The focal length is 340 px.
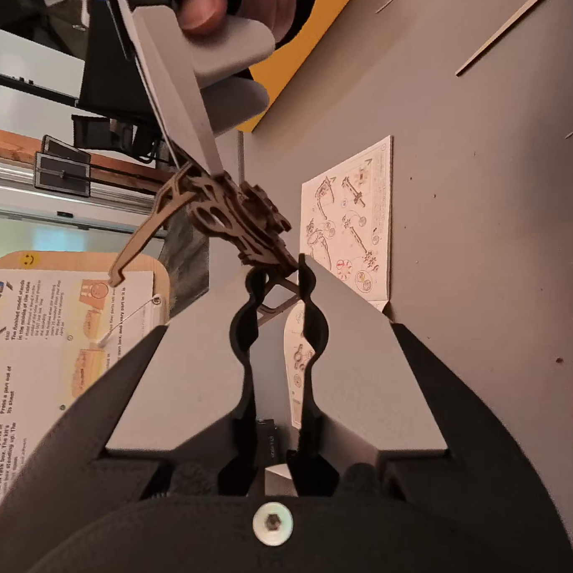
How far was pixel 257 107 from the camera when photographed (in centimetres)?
17.7

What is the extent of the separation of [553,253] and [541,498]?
0.190 m

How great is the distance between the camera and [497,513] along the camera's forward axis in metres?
0.055

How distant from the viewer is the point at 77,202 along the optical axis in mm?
3927

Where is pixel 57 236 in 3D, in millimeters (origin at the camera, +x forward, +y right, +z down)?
(3976, -2724, -595)

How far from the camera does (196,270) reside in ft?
10.434

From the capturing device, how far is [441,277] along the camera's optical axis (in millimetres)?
257

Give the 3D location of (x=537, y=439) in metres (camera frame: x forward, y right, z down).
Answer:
(0.196, 0.145, 0.089)

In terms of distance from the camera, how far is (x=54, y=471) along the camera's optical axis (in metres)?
0.060

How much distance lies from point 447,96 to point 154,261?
15.94 inches

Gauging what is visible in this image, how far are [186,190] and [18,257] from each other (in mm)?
457

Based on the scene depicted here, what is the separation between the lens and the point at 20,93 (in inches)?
172.44

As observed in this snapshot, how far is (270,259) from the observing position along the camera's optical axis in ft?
0.420

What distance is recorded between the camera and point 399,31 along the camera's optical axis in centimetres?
32.0

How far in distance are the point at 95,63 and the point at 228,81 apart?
40.00 inches

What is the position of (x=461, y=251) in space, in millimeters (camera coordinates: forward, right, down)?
(247, 127, -26)

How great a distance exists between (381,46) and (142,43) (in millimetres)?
295
